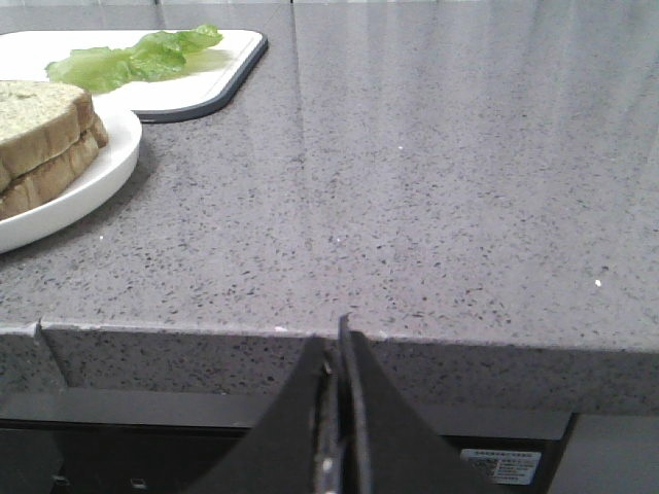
Query: Estimate the position of the bread with respect to the gripper's fingertips: three numbers x, y, z in cm, camera axes x right, y forward, z up.
Result: [-14.6, 15.2, 8.5]
Query: Using camera axes x right, y forward, z up, what displacement in cm would take the gripper's fingertips to the lettuce?
Result: [-18.4, 28.8, 16.3]
